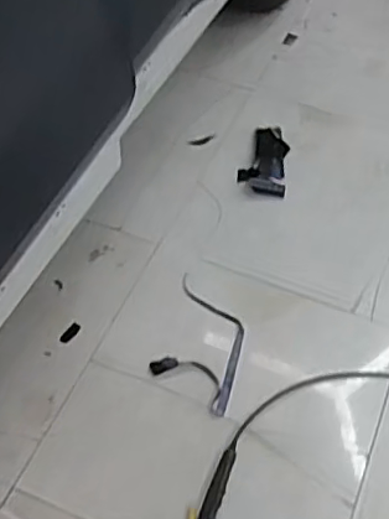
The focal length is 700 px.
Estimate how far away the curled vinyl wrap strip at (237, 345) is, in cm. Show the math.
Edges: (185, 274), (223, 416)
Physical size ≈ 31.7 cm
Apparent size = √((223 − 185)² + (416 − 274)²) = 147 px
Distance = focal length × physical size ÷ apparent size = 700 × 31.7 ÷ 147 = 151.0 cm
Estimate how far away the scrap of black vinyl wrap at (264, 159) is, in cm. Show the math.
Edges: (264, 127), (264, 195)
Physical size ≈ 18.1 cm
Apparent size = 195 − 127 = 68 px
Distance = focal length × physical size ÷ apparent size = 700 × 18.1 ÷ 68 = 186.3 cm
